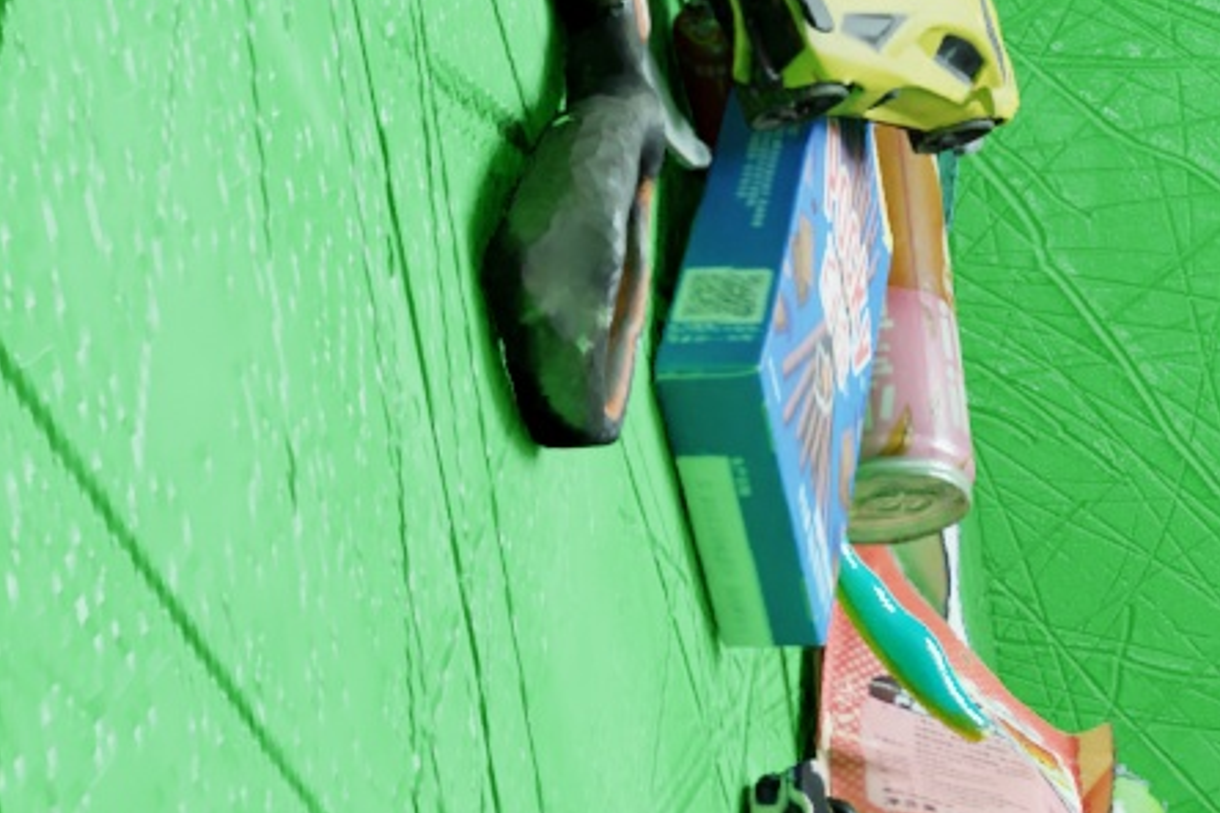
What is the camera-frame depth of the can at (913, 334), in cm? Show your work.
Opposite edges: (900, 128), (876, 543)
Physical span parallel to the image plane ≈ 13.2 cm
Span in pixels = √((900 - 876)² + (543 - 128)²) = 416 px
Focal length ≈ 2520 px
Depth = focal length × physical span / span in pixels = 2520 × 13.2 / 416 = 80.0 cm
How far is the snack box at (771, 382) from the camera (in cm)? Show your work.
Opposite edges: (800, 123), (729, 648)
Physical span parallel to the image plane ≈ 12.7 cm
Span in pixels = √((800 - 729)² + (648 - 123)²) = 530 px
Depth = focal length × physical span / span in pixels = 2520 × 12.7 / 530 = 60.4 cm
